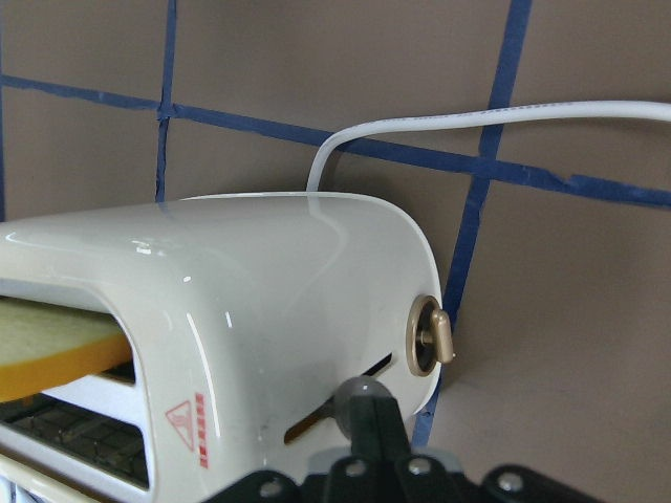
How far is the grey lever knob at 356,391 away from the gold dial at 430,335, in centimeters? Format: JSON
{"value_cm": 7.9}
Find the depth of the gold dial at 430,335. In centimeters, please. Format: JSON
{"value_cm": 23.1}
Depth ordering question: the surface at 608,148 in front of the surface at 135,374 relative to the camera? Format: JSON
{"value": false}
For the grey lever knob at 356,391 and the surface at 406,158, which is farther from the camera? Format: JSON
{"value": "surface at 406,158"}
Quick one: depth of the surface at 621,292, in centimeters? Format: JSON
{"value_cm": 22.8}
